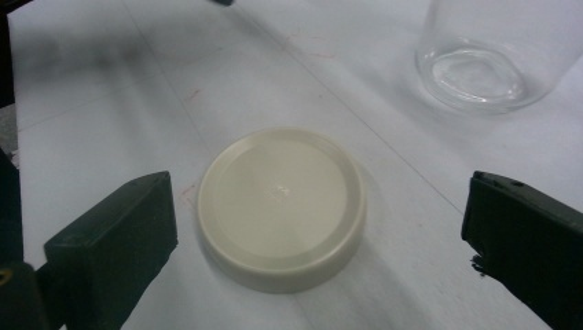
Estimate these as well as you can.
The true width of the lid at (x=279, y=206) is 0.078 m.
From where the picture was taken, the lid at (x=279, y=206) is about 0.139 m away.
